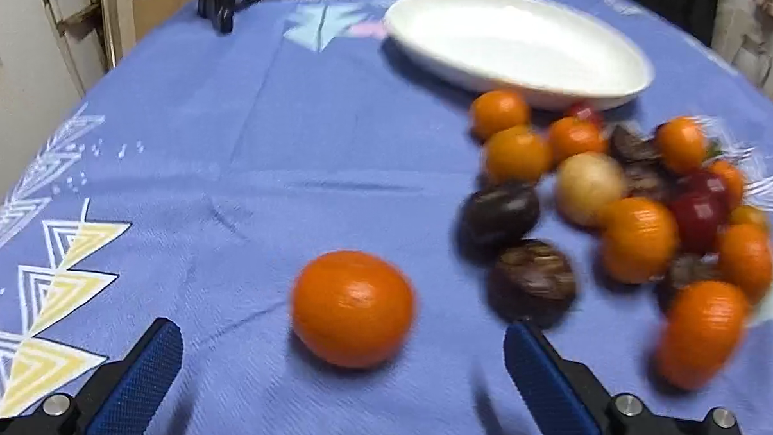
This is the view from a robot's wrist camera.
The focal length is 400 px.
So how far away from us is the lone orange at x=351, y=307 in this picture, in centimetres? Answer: The lone orange at x=351, y=307 sits 12.6 centimetres from the camera.
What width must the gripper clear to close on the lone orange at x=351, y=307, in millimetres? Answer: A gripper closing on the lone orange at x=351, y=307 needs an opening of about 43 millimetres.
